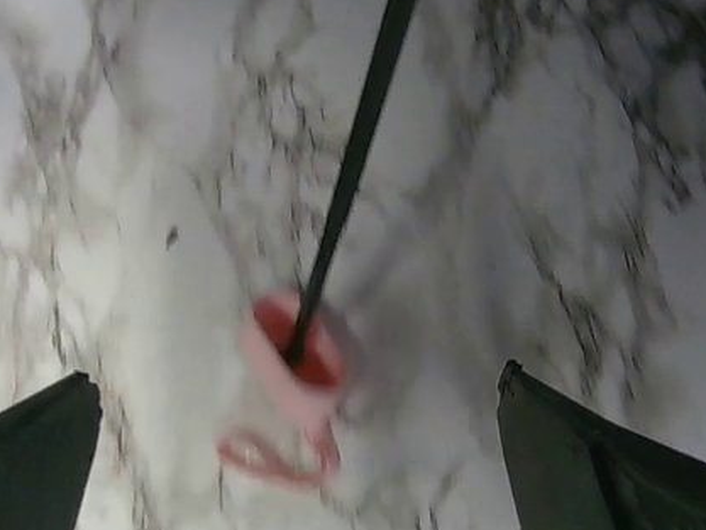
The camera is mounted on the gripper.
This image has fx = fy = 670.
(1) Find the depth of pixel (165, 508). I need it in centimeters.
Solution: Approx. 27.9 centimeters.
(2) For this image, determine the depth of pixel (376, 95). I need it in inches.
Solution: Approx. 7.5 inches.
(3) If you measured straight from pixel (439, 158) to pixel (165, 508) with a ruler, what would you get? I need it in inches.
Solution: Approx. 7.7 inches.
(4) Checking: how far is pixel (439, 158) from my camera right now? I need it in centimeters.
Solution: Approx. 30.6 centimeters.
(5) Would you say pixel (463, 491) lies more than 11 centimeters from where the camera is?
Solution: Yes.
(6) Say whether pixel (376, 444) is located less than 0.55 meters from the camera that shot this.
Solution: Yes.
